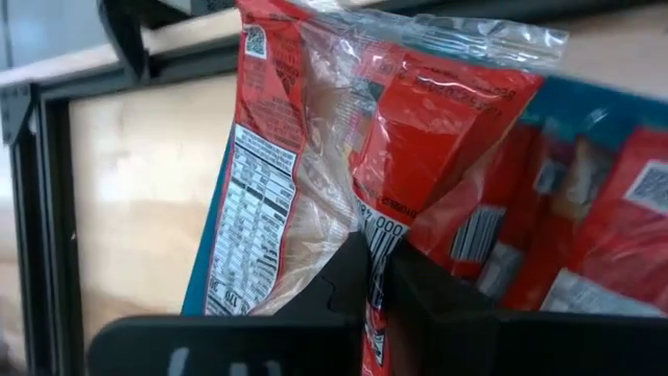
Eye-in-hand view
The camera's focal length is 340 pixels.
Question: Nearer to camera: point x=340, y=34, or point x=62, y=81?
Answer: Point x=340, y=34.

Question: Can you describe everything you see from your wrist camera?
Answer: Black gripper fingers at the bottom of the view are at a red and clear plastic packet printed with a label and barcode. More red packets with barcodes lie to the right, with something blue beneath them. A black frame runs along the left and top over a pale surface.

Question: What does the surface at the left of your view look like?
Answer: It is a pale, light wood-coloured surface with a black frame along its edges.

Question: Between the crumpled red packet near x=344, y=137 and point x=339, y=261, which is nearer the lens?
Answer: Point x=339, y=261.

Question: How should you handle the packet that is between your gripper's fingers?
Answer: Keep a steady but gentle grip, since the thin plastic is flexible and could slip or tear.

